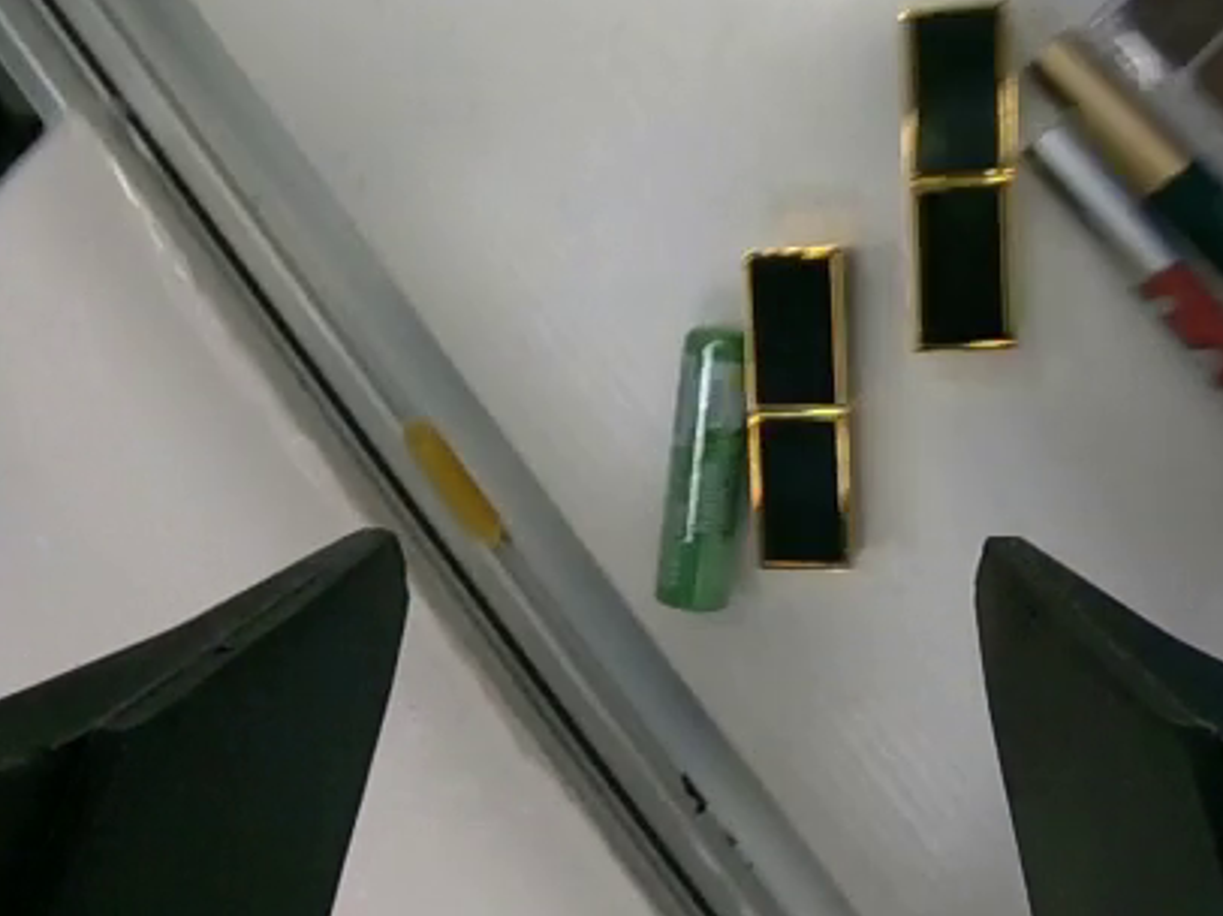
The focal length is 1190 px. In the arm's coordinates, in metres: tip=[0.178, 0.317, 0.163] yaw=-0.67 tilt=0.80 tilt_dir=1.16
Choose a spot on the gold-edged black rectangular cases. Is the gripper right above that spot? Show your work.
Gold-edged black rectangular cases: pixel (796, 408)
Spot straight below the gripper: (852, 434)
Error right in the image ≈ -0.012 m
Error up in the image ≈ 0.006 m
Image right, in the arm's axes = (cos(yaw), sin(yaw)) = (cos(-0.67), sin(-0.67)) = (0.784, -0.621)
Image up, in the arm's axes = (-sin(yaw), cos(yaw)) = (0.621, 0.784)
Move = error right × image right + error up × image up = -0.012 × (0.784, -0.621) + 0.006 × (0.621, 0.784) = (-0.006, 0.012) m
Goal = tip + move = (0.178, 0.317) + (-0.006, 0.012) = (0.172, 0.329) m
Length of the move = √((-0.006)² + 0.012²) = 0.013 m
Lined up (within 0.02 m)? 0.013 < 0.02, so yes
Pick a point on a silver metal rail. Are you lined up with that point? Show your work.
Silver metal rail: pixel (284, 242)
Spot straight below the gripper: (852, 434)
Error right in the image ≈ -0.158 m
Error up in the image ≈ 0.045 m
Image right, in the arm's axes = (cos(yaw), sin(yaw)) = (cos(-0.67), sin(-0.67)) = (0.784, -0.621)
Image up, in the arm's axes = (-sin(yaw), cos(yaw)) = (0.621, 0.784)
Move = error right × image right + error up × image up = -0.158 × (0.784, -0.621) + 0.045 × (0.621, 0.784) = (-0.096, 0.133) m
Goal = tip + move = (0.178, 0.317) + (-0.096, 0.133) = (0.082, 0.450) m
Length of the move = √((-0.096)² + 0.133²) = 0.164 m
Lined up (within 0.02 m)? 0.164 ≥ 0.02, so no
